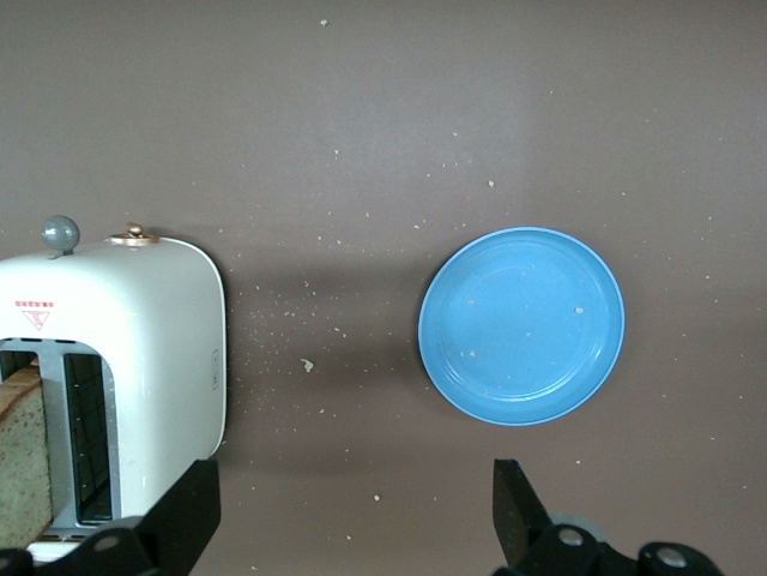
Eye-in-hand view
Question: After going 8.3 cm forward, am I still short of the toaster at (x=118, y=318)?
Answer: yes

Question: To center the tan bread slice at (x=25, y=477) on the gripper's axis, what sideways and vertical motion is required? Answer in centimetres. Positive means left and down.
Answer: [22.4, 6.8]

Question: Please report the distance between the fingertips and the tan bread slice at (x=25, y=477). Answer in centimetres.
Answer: 26.7

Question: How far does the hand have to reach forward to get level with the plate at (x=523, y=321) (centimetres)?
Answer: 30.1

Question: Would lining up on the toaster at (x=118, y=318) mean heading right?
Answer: no

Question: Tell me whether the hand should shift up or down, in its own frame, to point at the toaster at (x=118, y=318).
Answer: up

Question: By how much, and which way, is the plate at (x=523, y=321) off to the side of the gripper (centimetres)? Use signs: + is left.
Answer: -14.5

